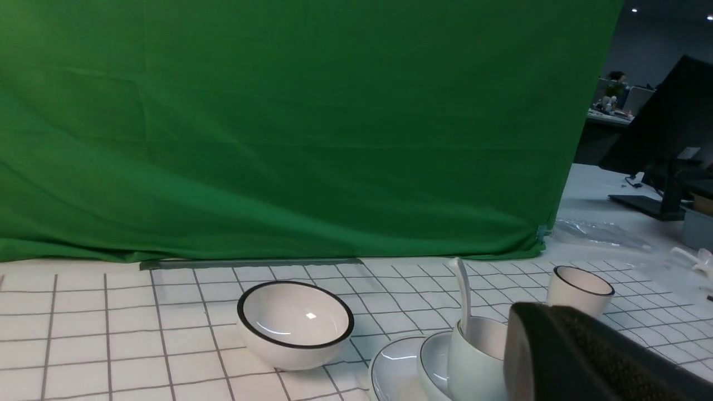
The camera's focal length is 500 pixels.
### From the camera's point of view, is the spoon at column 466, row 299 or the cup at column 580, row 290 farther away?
the cup

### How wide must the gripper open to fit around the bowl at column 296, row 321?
0.107 meters

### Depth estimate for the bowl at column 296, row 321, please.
0.514 meters

